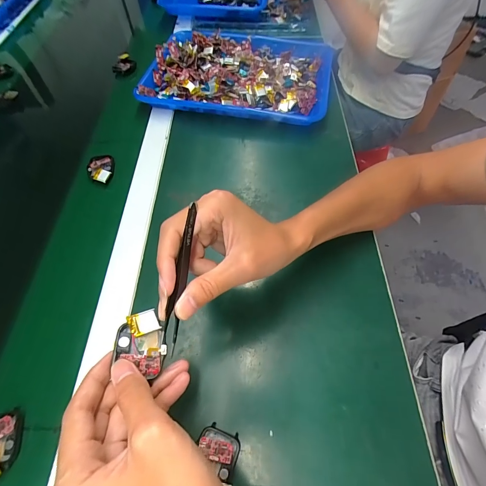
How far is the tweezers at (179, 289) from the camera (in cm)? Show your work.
Edges: (192, 202), (166, 345)
Real size across the view ≈ 10.9 cm
Size in pixels = √((192 - 166)² + (345 - 202)²) = 145 px
Focal length ≈ 300 px
Depth = focal length × real size / size in pixels = 300 × 10.9 / 145 = 22.6 cm
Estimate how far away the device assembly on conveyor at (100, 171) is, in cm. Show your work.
Edges: (105, 155), (105, 184)
Real size across the view ≈ 4.6 cm
Size in pixels = 184 - 155 = 29 px
Depth = focal length × real size / size in pixels = 300 × 4.6 / 29 = 47.6 cm
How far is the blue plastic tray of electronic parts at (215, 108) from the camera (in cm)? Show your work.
Edges: (149, 67), (330, 86)
Real size across the view ≈ 35.2 cm
Size in pixels = √((330 - 149)² + (86 - 67)²) = 182 px
Depth = focal length × real size / size in pixels = 300 × 35.2 / 182 = 58.0 cm
